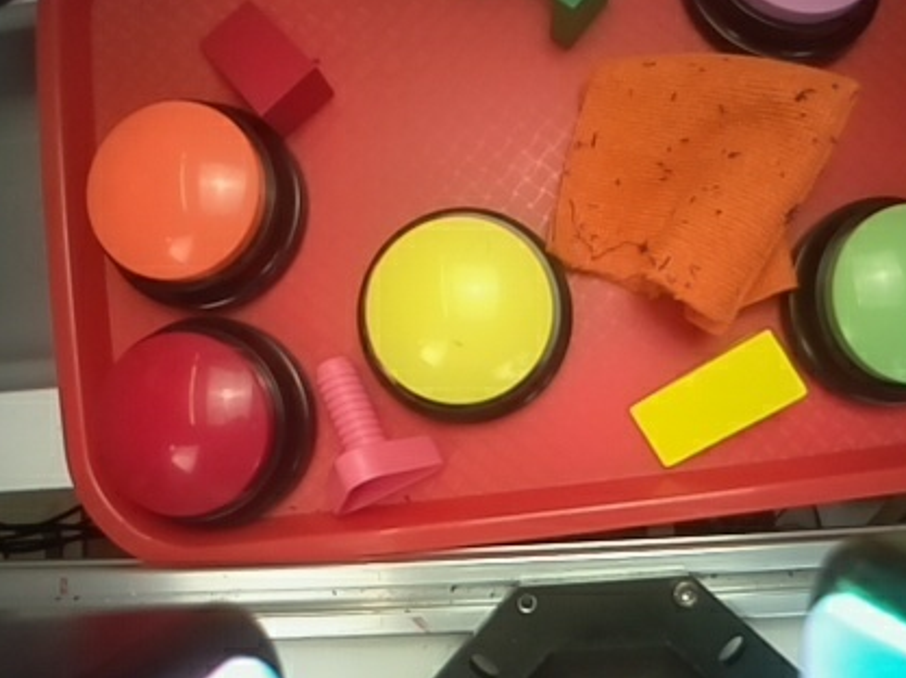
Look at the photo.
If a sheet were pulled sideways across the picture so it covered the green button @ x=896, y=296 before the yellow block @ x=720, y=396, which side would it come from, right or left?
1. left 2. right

2. right

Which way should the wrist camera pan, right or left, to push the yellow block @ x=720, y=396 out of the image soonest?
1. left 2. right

1. left

